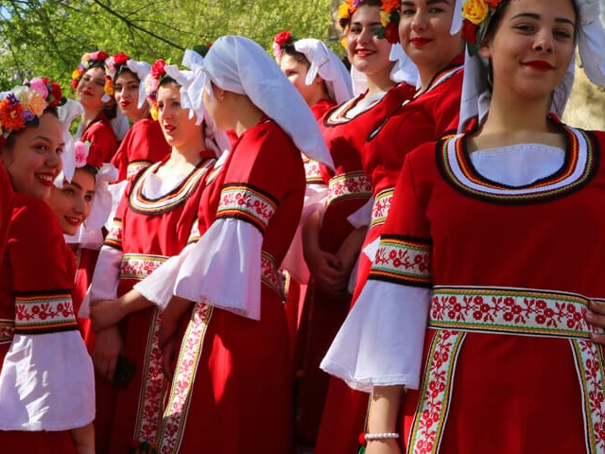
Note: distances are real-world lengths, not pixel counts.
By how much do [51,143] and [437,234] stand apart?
2.00 meters

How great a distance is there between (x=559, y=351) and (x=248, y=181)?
1.63 m

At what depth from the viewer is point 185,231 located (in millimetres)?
4580

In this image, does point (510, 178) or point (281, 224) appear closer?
point (510, 178)

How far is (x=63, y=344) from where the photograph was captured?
3.80 meters

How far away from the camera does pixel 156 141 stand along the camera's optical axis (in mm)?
6271

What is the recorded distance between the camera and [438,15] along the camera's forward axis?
159 inches

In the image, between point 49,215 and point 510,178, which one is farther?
point 49,215

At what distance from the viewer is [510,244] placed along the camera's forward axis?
2.70 metres

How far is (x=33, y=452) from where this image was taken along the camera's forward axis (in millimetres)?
3776

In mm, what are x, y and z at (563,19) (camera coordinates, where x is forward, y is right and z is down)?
(2966, 668, -531)

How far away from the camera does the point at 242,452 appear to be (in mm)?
3944

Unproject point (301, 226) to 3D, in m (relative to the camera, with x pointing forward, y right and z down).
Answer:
(4.43, -0.01, 0.00)

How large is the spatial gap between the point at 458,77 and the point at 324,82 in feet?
5.95

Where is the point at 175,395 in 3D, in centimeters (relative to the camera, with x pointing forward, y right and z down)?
(408, -45, 60)

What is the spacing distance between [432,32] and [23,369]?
1815 mm

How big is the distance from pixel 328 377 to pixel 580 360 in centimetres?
165

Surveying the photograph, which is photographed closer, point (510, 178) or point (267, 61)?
point (510, 178)

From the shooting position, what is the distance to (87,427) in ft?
12.6

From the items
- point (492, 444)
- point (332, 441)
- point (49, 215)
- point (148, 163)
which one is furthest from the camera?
point (148, 163)

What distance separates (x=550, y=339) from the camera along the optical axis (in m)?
2.65

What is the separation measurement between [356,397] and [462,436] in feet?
2.48

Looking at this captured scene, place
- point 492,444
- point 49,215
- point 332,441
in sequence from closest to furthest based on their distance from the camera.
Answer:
1. point 492,444
2. point 332,441
3. point 49,215
